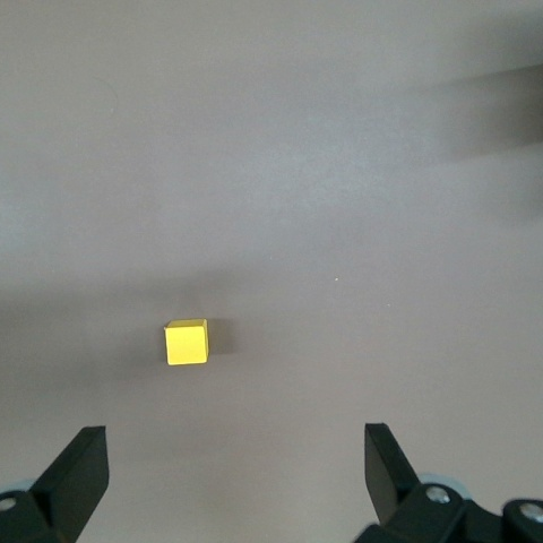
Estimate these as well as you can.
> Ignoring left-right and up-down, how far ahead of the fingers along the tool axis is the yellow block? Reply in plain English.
The forward distance from the fingertips along the tool axis to the yellow block is 39.5 cm.
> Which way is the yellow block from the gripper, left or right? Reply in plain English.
Relative to the gripper, the yellow block is on the left.
